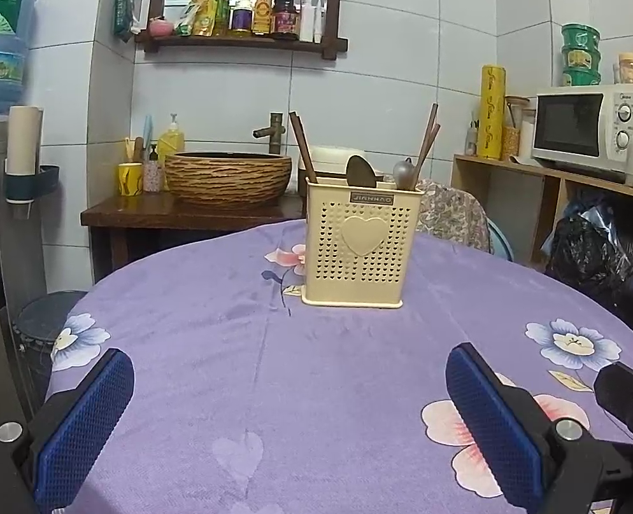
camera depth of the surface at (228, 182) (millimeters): 993
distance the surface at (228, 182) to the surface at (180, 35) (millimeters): 627
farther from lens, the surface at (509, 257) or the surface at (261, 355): surface at (509, 257)
